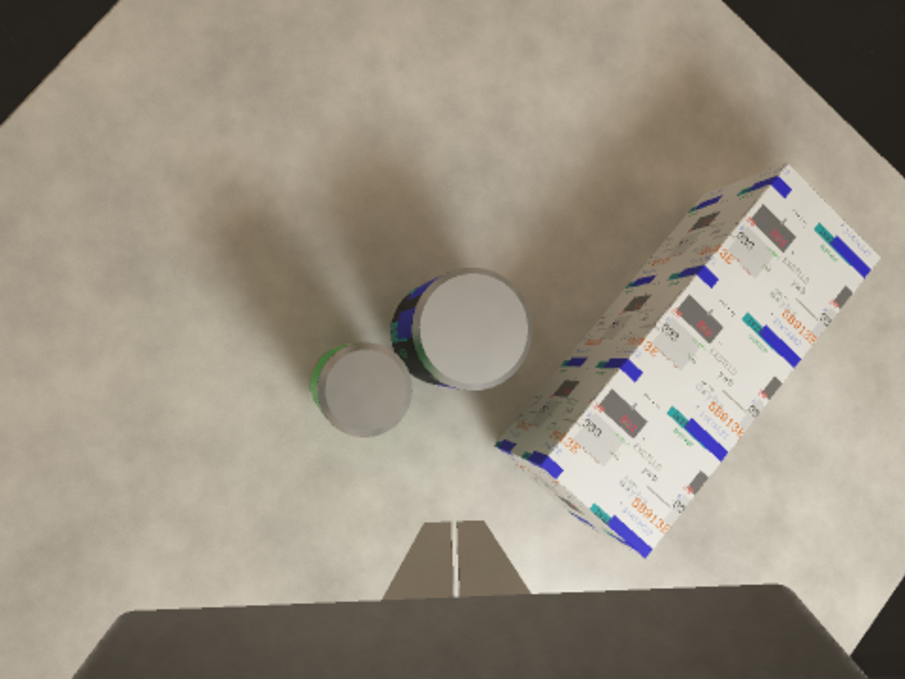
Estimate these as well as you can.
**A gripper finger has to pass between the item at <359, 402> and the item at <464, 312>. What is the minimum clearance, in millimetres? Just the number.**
12

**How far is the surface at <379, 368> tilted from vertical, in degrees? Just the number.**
90

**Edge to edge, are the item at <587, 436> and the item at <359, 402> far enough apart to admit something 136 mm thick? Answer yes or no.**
no

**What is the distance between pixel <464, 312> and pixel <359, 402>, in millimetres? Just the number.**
86

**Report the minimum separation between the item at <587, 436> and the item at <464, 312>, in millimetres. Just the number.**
45

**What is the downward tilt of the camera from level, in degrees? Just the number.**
79

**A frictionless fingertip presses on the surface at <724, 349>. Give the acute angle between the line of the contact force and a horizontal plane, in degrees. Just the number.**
90

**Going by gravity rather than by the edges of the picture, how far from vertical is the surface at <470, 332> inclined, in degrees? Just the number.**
90

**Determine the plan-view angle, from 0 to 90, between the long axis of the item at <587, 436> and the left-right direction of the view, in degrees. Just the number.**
49

